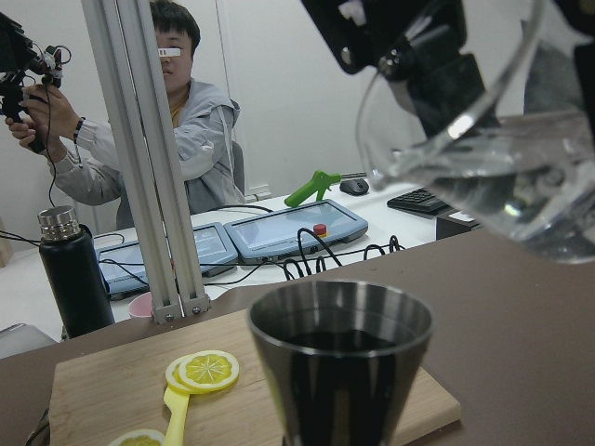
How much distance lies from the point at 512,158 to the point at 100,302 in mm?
686

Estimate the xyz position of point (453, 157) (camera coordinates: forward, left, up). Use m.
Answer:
(0.102, -0.037, 0.016)

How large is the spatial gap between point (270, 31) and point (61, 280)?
211.4 cm

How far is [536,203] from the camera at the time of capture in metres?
0.101

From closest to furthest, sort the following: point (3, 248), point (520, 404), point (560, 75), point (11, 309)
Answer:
point (560, 75)
point (520, 404)
point (11, 309)
point (3, 248)

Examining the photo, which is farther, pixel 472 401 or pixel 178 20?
pixel 178 20

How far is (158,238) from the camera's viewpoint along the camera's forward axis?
50.4 centimetres

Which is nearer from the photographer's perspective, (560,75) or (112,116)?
(560,75)

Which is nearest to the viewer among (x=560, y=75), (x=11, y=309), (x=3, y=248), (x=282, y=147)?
(x=560, y=75)

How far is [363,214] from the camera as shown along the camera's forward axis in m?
1.124

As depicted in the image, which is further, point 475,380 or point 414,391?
point 475,380

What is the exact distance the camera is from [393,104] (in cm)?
10.8

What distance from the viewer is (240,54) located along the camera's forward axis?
93.25 inches

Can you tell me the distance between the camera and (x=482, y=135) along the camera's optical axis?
9.8 centimetres

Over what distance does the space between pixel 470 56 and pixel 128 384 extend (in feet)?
1.406

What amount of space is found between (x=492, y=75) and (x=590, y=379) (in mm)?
417

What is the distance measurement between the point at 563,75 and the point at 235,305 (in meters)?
0.511

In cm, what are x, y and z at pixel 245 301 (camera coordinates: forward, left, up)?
(56.5, 6.8, -10.0)

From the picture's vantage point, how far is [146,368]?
17.30 inches

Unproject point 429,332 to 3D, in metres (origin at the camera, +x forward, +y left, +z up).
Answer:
(0.201, -0.061, -0.050)

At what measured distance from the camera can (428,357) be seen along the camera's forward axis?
444mm

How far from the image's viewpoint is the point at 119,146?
0.457 meters

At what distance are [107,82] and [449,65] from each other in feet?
1.384
